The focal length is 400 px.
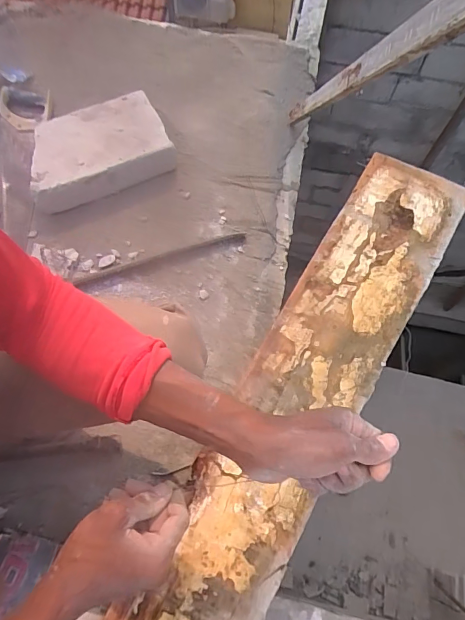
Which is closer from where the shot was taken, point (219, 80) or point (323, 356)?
point (323, 356)

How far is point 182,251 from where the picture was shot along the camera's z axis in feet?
2.810

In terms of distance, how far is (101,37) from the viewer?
1154 millimetres

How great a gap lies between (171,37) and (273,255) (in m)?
0.758

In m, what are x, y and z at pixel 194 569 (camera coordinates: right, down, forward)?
(-0.050, 0.337, 0.519)

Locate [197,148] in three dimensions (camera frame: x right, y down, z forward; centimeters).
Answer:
(-8.7, -39.7, 98.0)

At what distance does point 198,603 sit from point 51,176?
2.623 feet

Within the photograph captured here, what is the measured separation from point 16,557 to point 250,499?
12.22 inches

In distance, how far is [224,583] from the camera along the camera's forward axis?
51.4cm

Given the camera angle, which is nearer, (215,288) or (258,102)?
(215,288)

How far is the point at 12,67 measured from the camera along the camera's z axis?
1.025 m

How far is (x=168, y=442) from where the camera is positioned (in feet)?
2.300

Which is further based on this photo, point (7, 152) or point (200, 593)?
point (7, 152)

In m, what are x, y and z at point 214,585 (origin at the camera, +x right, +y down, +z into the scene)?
(-0.023, 0.355, 0.514)

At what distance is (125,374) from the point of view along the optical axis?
1.188 feet

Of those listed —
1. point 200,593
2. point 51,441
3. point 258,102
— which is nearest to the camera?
point 200,593

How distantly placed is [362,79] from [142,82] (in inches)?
31.60

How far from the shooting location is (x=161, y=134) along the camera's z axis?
2.901ft

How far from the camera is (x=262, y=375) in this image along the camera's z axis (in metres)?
0.587

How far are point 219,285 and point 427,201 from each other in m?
0.413

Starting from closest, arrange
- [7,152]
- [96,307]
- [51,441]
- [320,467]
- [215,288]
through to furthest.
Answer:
1. [320,467]
2. [96,307]
3. [51,441]
4. [215,288]
5. [7,152]

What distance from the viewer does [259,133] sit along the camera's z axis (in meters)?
1.017

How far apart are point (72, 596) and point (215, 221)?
71.5 cm
